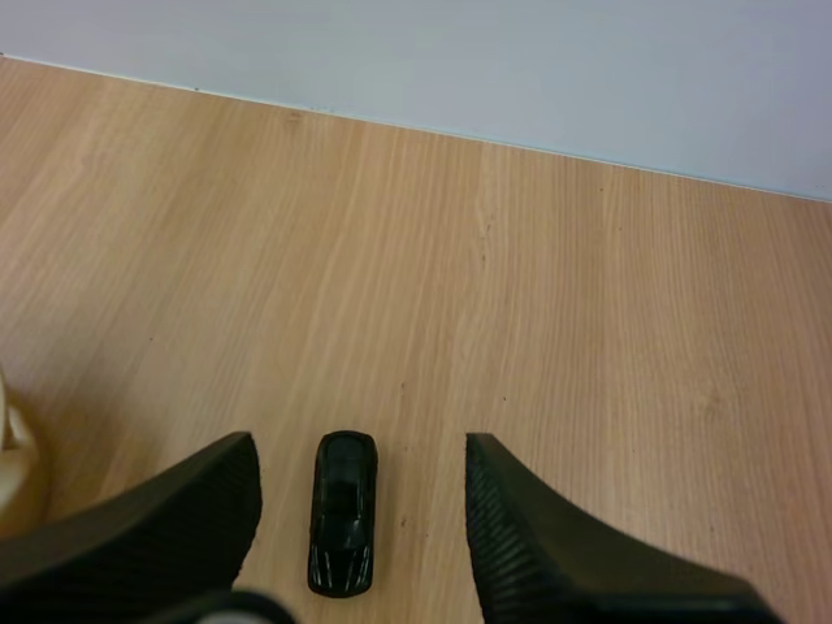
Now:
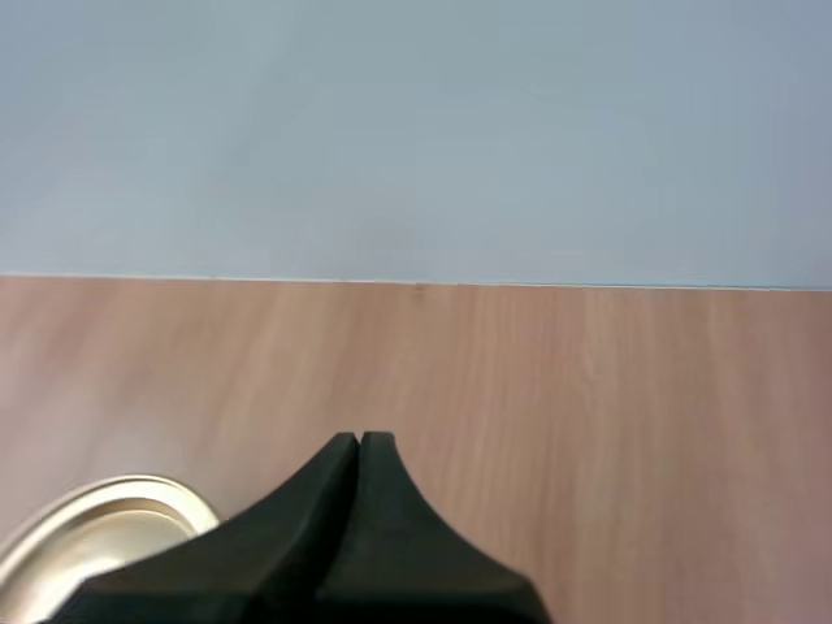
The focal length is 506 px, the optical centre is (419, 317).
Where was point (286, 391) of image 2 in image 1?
[106, 209]
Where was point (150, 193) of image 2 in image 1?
out of view
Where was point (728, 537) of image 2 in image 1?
[596, 392]
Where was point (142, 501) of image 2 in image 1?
out of view
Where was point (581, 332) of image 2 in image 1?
[474, 185]
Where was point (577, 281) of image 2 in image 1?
[476, 133]
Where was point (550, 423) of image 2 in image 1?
[432, 272]
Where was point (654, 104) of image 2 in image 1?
out of view
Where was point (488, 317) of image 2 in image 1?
[373, 157]
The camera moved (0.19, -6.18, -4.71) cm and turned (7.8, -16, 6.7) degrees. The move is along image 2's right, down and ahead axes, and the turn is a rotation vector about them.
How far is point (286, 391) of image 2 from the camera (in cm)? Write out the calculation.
Same point in image 1: (106, 209)
Lens distortion: small
With the camera's turn undone = (106, 209) rotated by (-7.8, 16, -6.7) degrees = (274, 313)
Parallax in y = 313 - 391 = -78 px
Pixels from centre = 313 - 317 = -4 px
Depth = (focal length × move down - pixels from centre × move ahead) / parallax = (506 × (-6.18) - (-4) × (-4.71)) / (-78) = (-3127.08 - 18.84) / (-78) = -3145.92 / (-78) = 40.3 cm
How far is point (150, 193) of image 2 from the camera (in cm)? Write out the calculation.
Same point in image 1: out of view, so can't triangulate
Depth ≈ 39.3 cm
